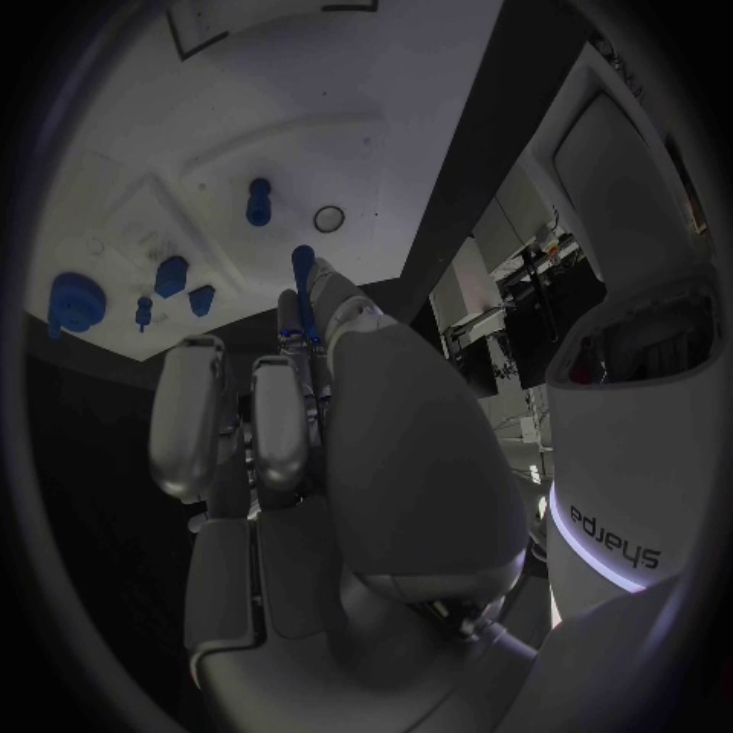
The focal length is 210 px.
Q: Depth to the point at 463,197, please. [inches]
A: That's 5.9 inches.
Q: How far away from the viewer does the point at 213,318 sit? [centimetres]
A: 19.7 centimetres.
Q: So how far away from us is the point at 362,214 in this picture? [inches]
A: Somewhere near 5.5 inches.
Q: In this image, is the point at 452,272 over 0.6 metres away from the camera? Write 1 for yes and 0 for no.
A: 1
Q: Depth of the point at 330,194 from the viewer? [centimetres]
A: It's 11.5 centimetres away.
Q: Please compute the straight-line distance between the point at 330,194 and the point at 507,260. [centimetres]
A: roughly 104.0 centimetres
